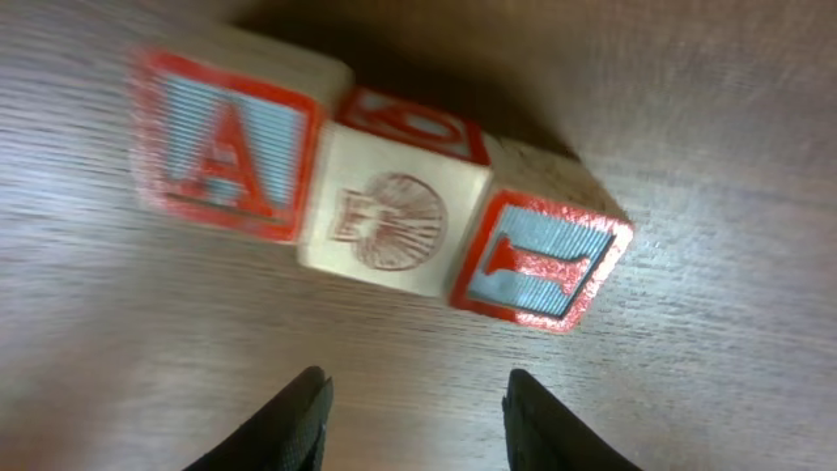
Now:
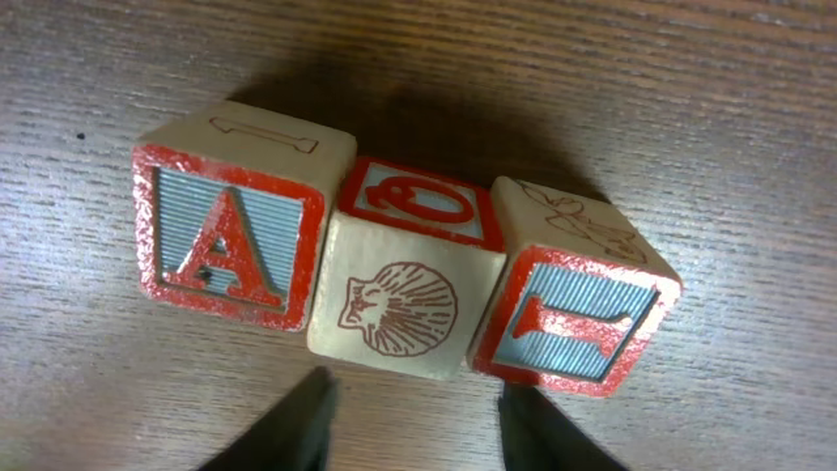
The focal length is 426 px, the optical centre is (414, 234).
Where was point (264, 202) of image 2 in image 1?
[266, 112]
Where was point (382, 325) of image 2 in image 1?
[373, 238]
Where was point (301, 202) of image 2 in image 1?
[300, 112]
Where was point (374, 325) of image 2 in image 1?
[366, 237]
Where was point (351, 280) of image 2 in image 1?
[345, 192]
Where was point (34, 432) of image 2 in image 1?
[37, 364]
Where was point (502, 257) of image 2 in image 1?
[486, 174]
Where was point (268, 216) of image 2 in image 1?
[269, 127]
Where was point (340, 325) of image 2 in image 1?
[334, 237]
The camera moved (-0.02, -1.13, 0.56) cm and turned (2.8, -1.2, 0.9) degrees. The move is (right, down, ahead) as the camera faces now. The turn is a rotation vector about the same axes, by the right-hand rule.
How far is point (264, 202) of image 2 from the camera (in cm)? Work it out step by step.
In image 1: (266, 112)
Lens distortion: small
Corrected for the turn = (266, 112) rotated by (-2.8, 1.2, -0.9) degrees = (276, 137)
Disparity in y = 137 - 202 = -65 px
Pixels from centre = 137 - 234 = -97 px
Depth = (focal length * move down - pixels from centre * move ahead) / disparity = (426 * (-1.13) - (-97) * 0.56) / (-65) = (-481.38 - (-54.32)) / (-65) = -427.06 / (-65) = 6.6 cm
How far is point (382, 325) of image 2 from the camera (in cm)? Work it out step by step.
In image 1: (373, 238)
Lens distortion: small
Corrected for the turn = (373, 238) rotated by (-2.8, 1.2, -0.9) degrees = (382, 259)
Disparity in y = 259 - 325 = -66 px
Pixels from centre = 259 - 234 = 25 px
Depth = (focal length * move down - pixels from centre * move ahead) / disparity = (426 * (-1.13) - 25 * 0.56) / (-66) = (-481.38 - 14) / (-66) = -495.38 / (-66) = 7.5 cm
